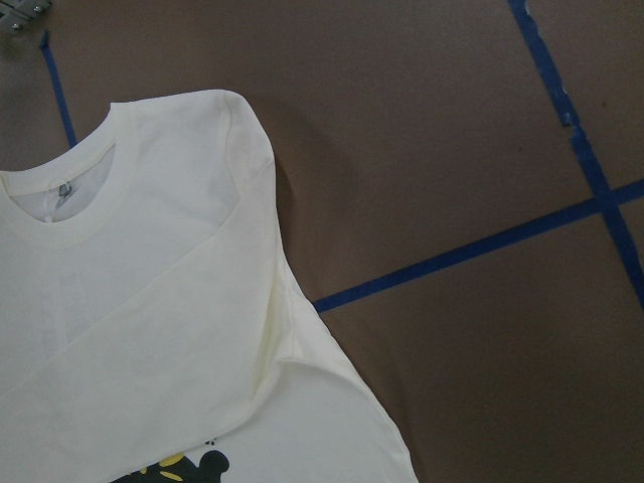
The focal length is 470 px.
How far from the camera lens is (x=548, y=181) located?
0.996 feet

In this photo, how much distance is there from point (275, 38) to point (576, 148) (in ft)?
0.79

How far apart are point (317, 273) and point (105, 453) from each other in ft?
0.89

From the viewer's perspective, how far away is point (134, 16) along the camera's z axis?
0.43m

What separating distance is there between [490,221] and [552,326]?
78 mm

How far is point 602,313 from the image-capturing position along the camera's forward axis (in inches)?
11.47

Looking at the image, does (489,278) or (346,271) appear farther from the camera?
(346,271)

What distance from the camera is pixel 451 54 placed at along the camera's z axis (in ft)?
1.08

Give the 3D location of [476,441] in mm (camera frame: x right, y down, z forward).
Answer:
(104, 137, 317)

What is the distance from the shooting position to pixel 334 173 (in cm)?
35.9

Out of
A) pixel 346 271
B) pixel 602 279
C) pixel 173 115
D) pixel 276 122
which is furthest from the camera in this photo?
pixel 173 115

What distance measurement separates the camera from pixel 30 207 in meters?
0.48

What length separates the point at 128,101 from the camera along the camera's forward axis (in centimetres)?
43.5

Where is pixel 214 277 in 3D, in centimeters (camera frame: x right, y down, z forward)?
(-9.1, 3.1, 38.8)

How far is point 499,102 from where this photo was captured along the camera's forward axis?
316 mm

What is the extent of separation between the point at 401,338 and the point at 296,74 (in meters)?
0.22

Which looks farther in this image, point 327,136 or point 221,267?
point 221,267

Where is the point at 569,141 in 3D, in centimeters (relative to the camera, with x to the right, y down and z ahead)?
(15.9, -6.4, 30.0)

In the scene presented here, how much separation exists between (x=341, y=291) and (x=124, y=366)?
0.22 m

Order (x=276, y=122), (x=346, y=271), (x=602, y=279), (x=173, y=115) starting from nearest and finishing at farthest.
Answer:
1. (x=602, y=279)
2. (x=346, y=271)
3. (x=276, y=122)
4. (x=173, y=115)

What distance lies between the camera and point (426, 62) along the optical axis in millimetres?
335

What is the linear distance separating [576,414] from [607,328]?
0.06 metres

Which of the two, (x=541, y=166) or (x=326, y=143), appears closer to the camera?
(x=541, y=166)
